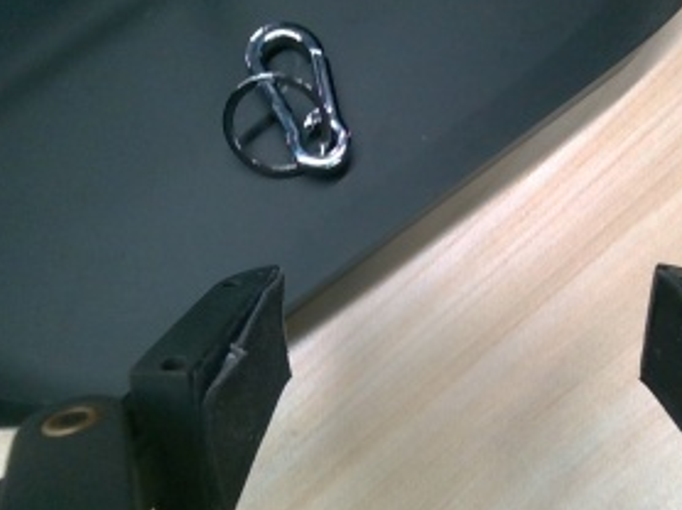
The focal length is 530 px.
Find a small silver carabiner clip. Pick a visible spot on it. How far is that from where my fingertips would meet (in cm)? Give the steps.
Where the fingertips would meet: pixel (457, 300), depth ≈ 11.4 cm
Small silver carabiner clip: pixel (315, 160), depth ≈ 15.9 cm
Ahead = object depth - fingertip depth = 15.9 - 11.4 = 4.5 cm
Right of the fingertips ≈ -3.9 cm
Down from the fingertips ≈ -3.9 cm
Straight-line distance = √(ahead² + right² + down²) = √(4.5² + (-3.9)² + (-3.9)²) = 7.1 cm
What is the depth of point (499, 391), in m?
0.160
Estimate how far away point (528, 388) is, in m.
0.161
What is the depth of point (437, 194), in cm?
16.3
